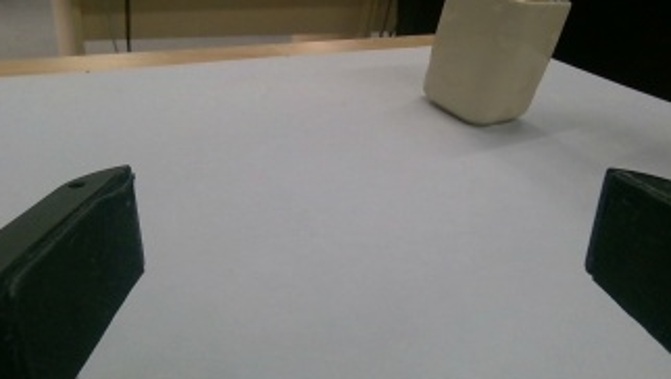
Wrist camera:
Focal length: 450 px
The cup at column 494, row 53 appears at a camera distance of 361 mm.
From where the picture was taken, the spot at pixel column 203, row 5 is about 1533 mm away.
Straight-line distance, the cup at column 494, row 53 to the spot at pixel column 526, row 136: 82 mm.
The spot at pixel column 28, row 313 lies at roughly 58 mm from the camera.
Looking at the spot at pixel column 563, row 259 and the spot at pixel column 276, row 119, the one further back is the spot at pixel column 276, row 119.
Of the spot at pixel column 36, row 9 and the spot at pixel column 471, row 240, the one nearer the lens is the spot at pixel column 471, row 240.
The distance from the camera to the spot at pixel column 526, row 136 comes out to 397 mm.
